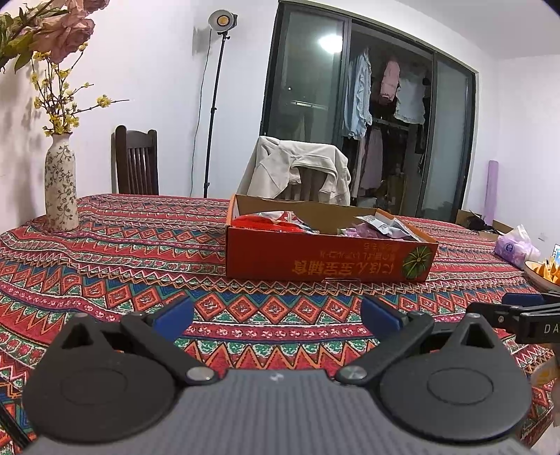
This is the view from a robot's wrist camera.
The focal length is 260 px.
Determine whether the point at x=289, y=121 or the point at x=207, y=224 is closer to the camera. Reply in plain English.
The point at x=207, y=224, by the look of it.
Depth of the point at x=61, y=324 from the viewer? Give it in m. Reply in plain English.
Approximately 0.18 m.
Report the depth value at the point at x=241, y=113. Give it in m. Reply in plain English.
I'd estimate 1.85 m.
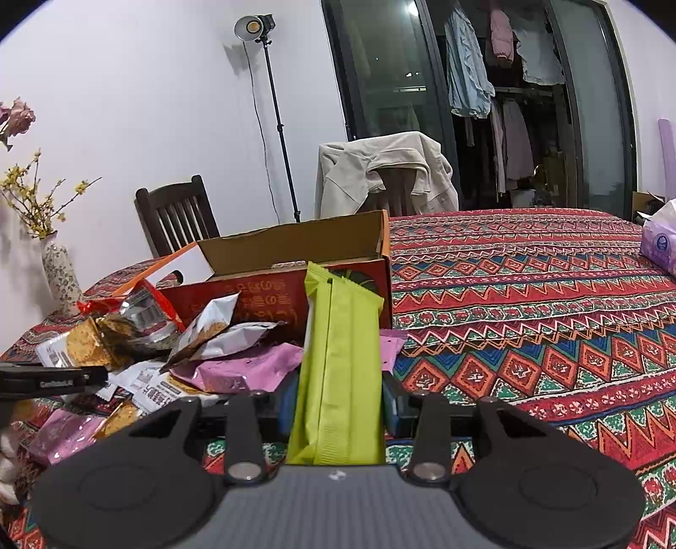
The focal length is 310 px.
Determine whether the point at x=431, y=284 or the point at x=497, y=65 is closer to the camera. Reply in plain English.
The point at x=431, y=284, by the look of it.
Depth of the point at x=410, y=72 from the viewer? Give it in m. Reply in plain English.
Approximately 1.63 m.
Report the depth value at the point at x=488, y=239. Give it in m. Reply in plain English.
I'd estimate 0.48 m.
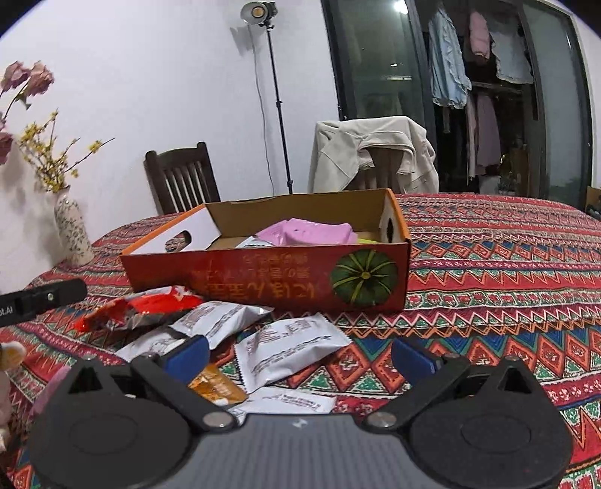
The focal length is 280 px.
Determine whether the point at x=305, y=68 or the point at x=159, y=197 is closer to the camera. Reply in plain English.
The point at x=159, y=197, by the look of it.
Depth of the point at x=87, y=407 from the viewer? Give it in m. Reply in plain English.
Approximately 0.05 m.
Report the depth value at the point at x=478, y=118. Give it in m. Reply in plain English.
I'd estimate 2.30 m.
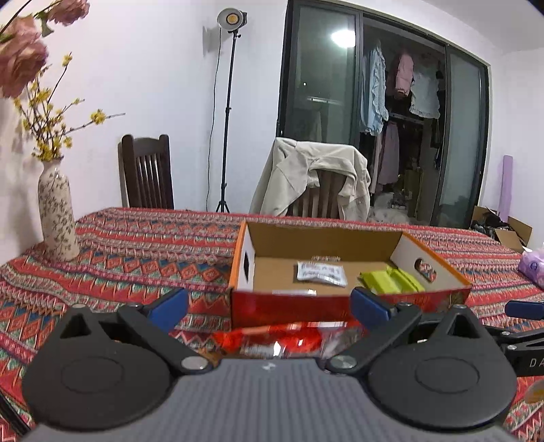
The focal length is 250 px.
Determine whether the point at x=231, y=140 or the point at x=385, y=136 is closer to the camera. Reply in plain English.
The point at x=231, y=140, by the look of it.
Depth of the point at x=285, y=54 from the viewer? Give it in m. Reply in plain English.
Approximately 1.72 m.
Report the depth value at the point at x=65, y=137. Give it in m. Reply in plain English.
I'd estimate 0.36 m.
